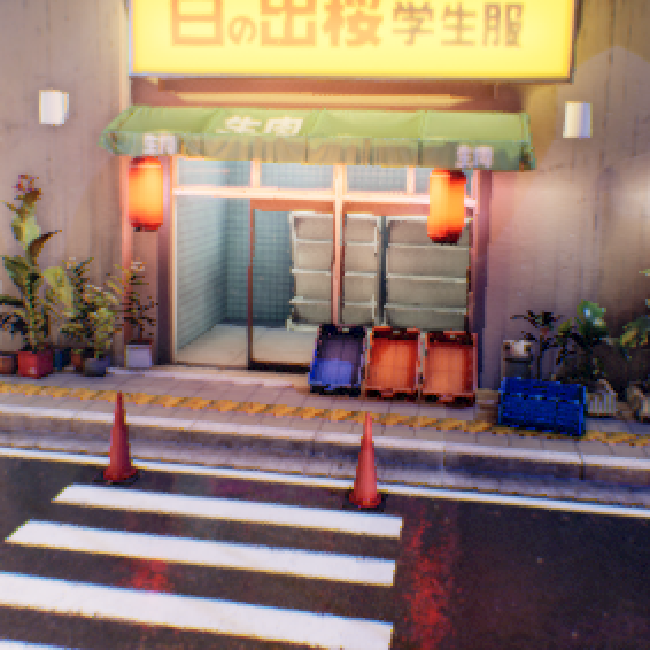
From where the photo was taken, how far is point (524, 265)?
9292 millimetres

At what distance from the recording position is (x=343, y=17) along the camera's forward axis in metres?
8.85

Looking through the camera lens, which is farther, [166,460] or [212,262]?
[212,262]

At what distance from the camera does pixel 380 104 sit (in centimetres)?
916

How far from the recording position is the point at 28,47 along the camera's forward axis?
9.54 meters

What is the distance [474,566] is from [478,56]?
586 centimetres

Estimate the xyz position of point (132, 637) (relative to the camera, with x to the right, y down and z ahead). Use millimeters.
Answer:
(-1270, 2034, 5164)

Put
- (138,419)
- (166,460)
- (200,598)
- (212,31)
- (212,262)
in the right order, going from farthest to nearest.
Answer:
(212,262)
(212,31)
(138,419)
(166,460)
(200,598)

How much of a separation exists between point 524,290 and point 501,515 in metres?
3.45

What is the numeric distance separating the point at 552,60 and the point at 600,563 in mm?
5674

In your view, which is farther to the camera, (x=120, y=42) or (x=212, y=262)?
(x=212, y=262)

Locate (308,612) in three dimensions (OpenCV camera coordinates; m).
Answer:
(-0.10, 1.99, 5.45)

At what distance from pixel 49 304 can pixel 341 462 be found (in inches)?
176

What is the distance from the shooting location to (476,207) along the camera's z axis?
366 inches

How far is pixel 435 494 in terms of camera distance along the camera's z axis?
7.24 m

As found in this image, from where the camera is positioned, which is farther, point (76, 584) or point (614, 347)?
point (614, 347)

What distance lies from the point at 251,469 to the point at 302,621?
8.25ft

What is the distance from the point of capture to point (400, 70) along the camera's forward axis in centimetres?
887

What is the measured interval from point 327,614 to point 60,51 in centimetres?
778

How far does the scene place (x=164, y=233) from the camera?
1008 cm

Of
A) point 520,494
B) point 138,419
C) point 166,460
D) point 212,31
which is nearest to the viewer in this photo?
point 520,494

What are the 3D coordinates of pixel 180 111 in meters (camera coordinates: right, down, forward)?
(-1.87, -2.81, 9.37)

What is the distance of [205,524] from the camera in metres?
6.62
